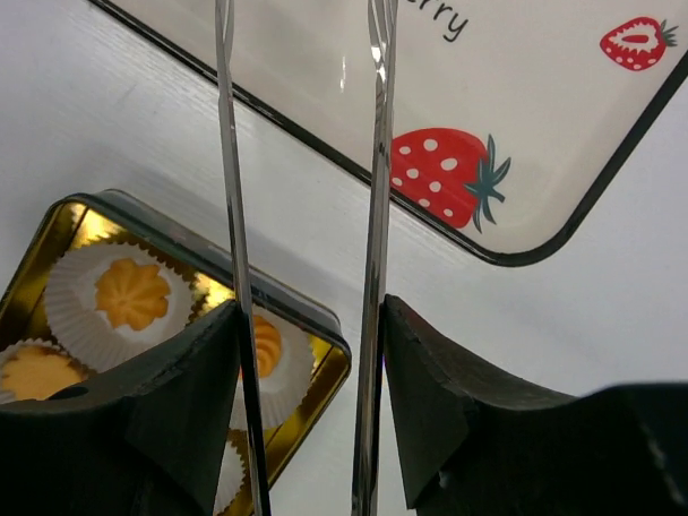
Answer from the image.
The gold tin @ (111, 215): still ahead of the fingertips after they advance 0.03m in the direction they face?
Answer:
yes
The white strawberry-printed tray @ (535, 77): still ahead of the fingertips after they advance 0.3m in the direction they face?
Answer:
no
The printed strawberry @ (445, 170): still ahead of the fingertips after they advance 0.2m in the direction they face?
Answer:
no
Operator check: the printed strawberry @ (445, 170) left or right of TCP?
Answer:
right
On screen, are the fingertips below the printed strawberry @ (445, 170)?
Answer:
yes
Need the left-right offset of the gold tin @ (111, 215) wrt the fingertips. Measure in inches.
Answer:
4.1in left
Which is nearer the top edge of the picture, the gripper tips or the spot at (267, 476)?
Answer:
the gripper tips
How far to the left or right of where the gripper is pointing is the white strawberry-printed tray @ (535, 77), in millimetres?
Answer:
131mm right
